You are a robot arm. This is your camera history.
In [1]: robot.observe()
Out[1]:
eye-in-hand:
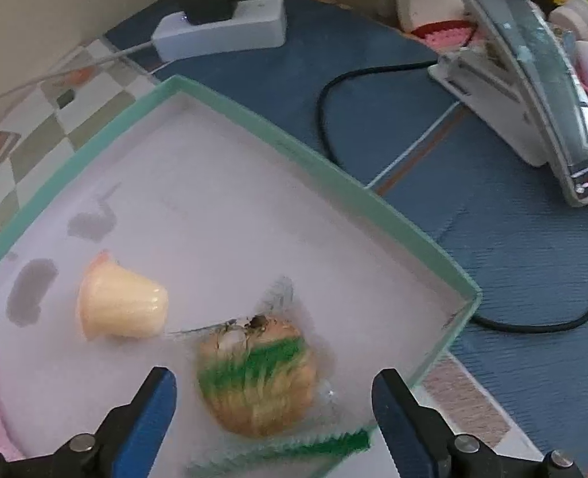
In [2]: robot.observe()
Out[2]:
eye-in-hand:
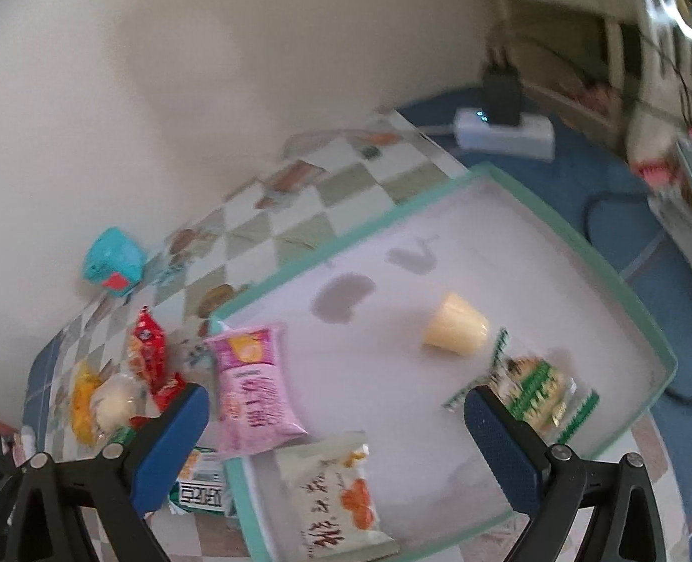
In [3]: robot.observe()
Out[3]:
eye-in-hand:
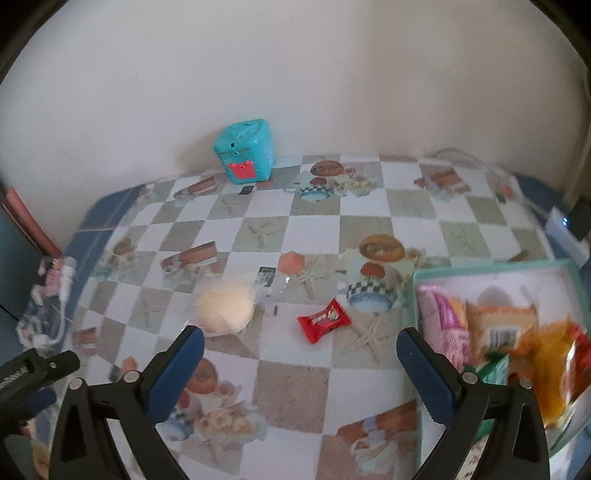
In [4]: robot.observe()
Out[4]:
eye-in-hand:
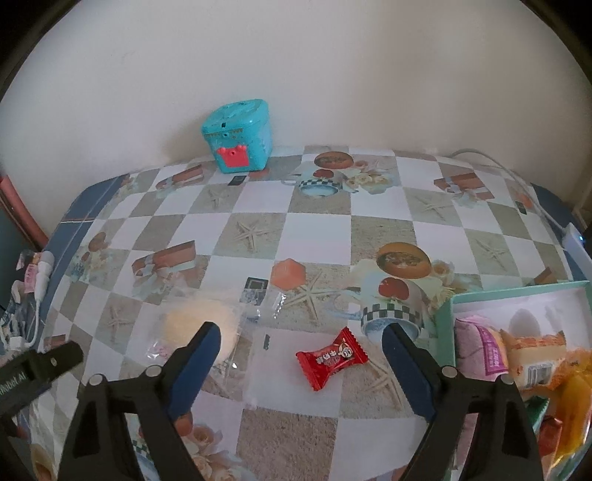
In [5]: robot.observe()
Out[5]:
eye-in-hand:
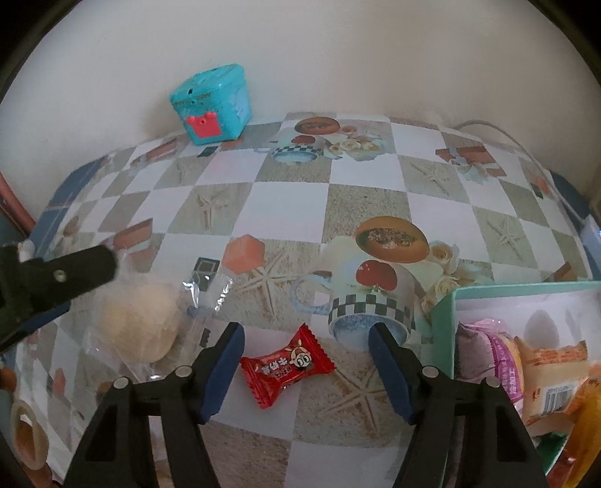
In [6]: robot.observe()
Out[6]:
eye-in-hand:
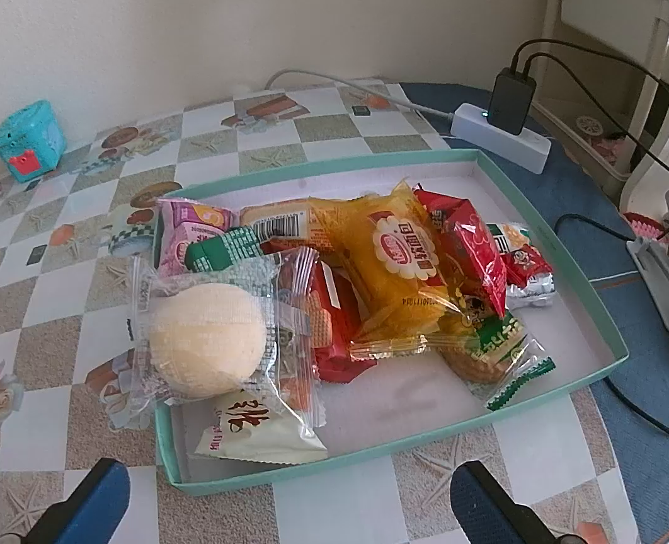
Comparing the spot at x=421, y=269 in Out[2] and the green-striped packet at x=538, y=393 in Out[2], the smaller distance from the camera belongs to the green-striped packet at x=538, y=393 in Out[2].
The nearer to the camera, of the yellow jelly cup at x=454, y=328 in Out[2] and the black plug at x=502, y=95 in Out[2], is the yellow jelly cup.
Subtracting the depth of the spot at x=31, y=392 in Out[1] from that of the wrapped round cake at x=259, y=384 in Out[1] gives -3.1 cm.
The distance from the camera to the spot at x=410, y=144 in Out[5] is 21.3 cm.
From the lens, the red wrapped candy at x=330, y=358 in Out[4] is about 13.8 cm away.
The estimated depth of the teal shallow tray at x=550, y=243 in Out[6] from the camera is 27.7 cm.
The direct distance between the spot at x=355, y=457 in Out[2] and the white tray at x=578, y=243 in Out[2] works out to 21.5 cm.
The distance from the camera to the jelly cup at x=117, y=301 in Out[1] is 14.6 cm.
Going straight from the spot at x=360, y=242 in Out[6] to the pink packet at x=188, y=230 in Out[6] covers 11.5 cm.
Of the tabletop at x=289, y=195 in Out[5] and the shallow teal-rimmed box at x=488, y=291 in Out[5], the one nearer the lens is the shallow teal-rimmed box.
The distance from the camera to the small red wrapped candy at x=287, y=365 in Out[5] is 10.5 cm.
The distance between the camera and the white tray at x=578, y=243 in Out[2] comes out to 17.8 cm.
